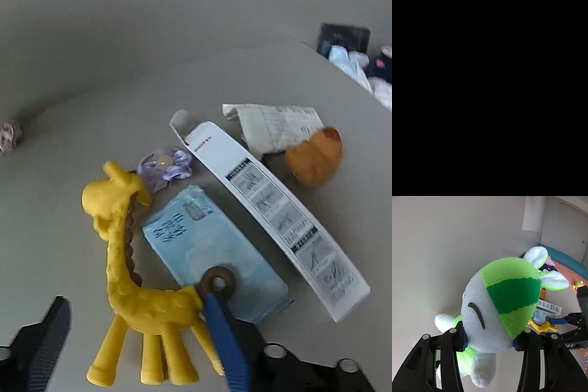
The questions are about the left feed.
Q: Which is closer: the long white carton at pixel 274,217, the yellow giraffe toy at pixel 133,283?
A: yellow giraffe toy
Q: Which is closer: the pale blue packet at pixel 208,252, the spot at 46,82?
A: pale blue packet at pixel 208,252
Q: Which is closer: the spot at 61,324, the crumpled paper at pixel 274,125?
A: spot at 61,324
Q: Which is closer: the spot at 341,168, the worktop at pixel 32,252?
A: worktop at pixel 32,252
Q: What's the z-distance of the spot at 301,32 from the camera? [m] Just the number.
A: 0.325
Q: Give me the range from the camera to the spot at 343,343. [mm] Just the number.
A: 124
